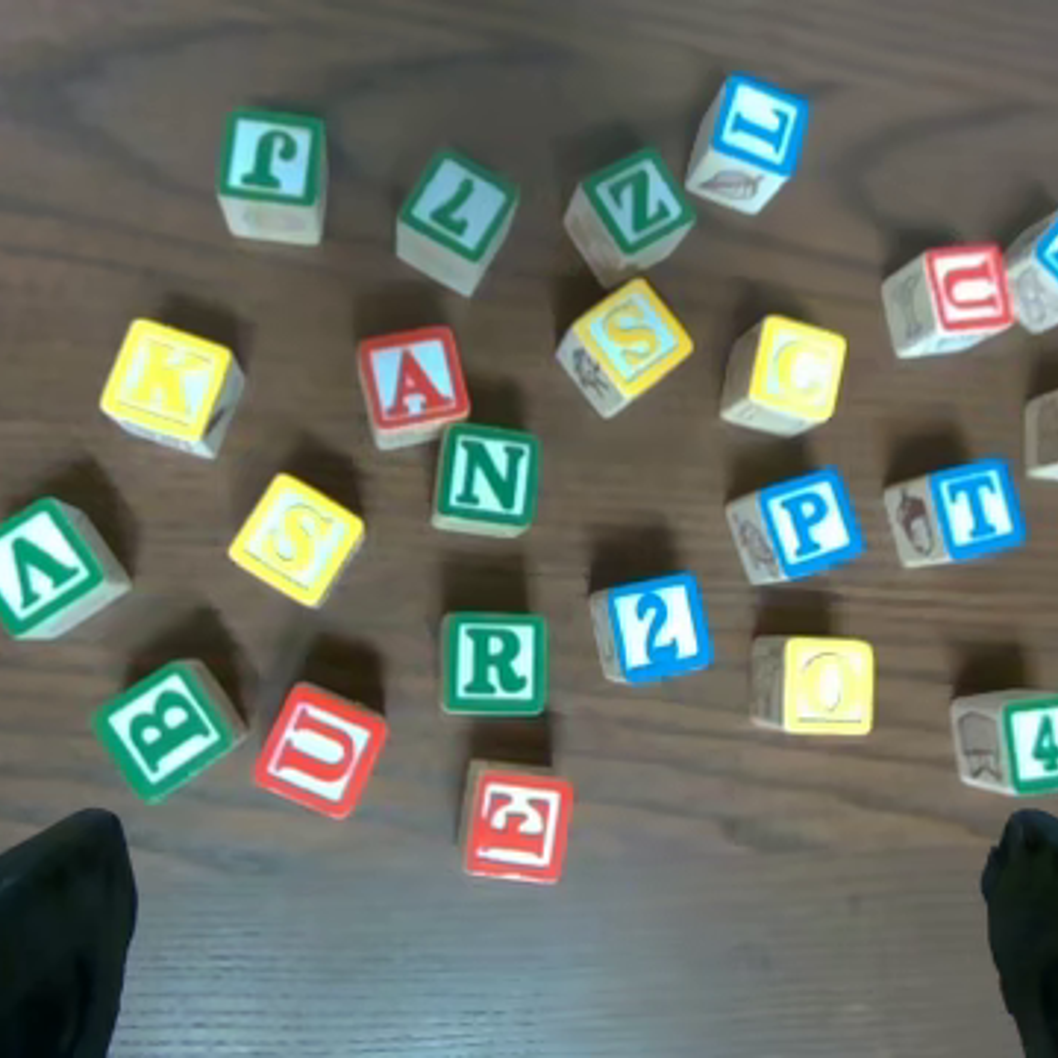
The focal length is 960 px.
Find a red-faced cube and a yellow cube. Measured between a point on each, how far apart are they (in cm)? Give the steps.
Red-faced cube: at (324, 745), depth: about 27.7 cm
Yellow cube: at (298, 539), depth: about 28.2 cm
Gap in the image plane: about 6.0 cm
Depth gap = 28.2 - 27.7 = 0.5 cm
Distance = sqrt(gap in the image plane^2 + depth gap^2) = sqrt(6.0^2 + 0.5^2) = 6.0 cm
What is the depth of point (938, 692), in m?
0.344
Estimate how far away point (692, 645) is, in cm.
30.0
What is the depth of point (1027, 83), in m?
0.380
